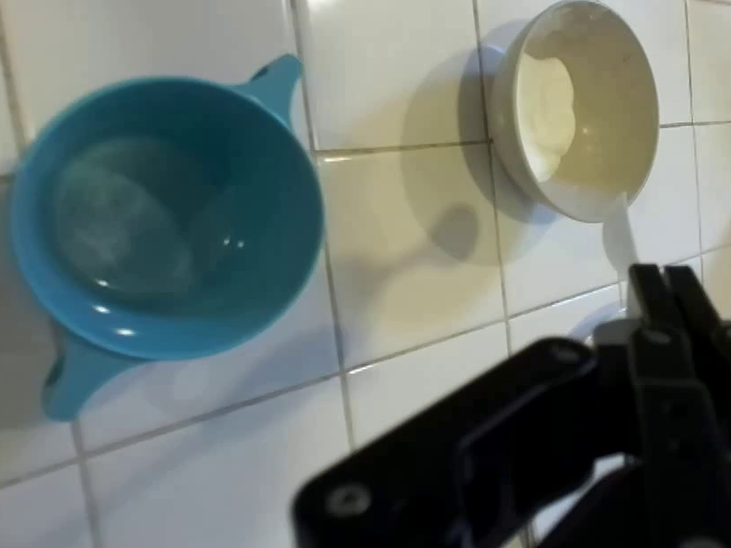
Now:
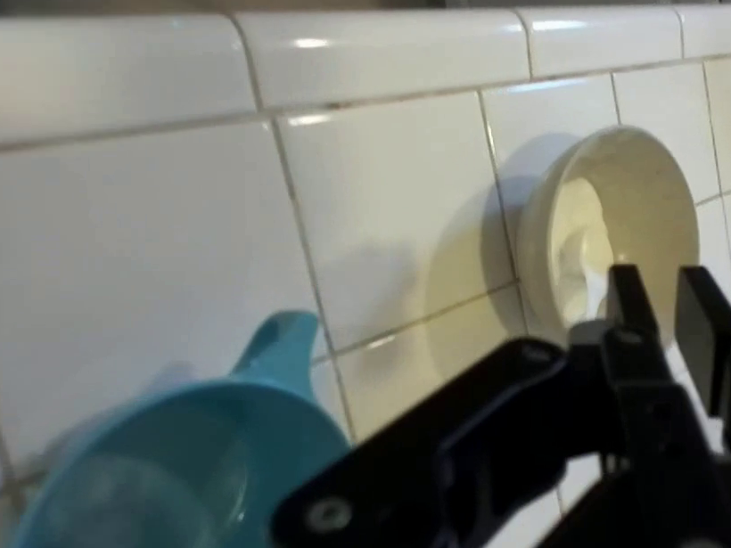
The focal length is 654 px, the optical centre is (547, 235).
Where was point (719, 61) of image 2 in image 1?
[701, 2]
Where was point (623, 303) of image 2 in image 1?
on the gripper
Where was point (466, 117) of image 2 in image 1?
out of view
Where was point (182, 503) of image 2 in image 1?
[169, 234]
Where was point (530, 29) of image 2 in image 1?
out of view
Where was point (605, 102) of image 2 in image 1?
hidden
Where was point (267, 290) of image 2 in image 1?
hidden
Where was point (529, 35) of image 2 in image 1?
out of view
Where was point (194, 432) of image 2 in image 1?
[187, 176]
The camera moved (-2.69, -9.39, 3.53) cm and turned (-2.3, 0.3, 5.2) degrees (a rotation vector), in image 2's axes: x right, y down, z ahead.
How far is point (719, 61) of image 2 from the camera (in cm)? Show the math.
In image 1: (701, 2)
Lens distortion: small
With the camera's turn undone = (701, 2) rotated by (2.3, -0.3, -5.2) degrees = (677, -41)
Disparity in y = -41 - 61 = -102 px
Pixels from centre = -41 - 235 = -276 px
Depth = (focal length * move down - pixels from centre * move ahead) / disparity = (654 * (-9.39) - (-276) * 3.53) / (-102) = (-6141.06 - (-974.28)) / (-102) = -5166.78 / (-102) = 50.7 cm
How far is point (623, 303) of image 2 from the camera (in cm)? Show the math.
In image 1: it moves with the camera, so can't triangulate
Depth by eye ≈ 14.6 cm
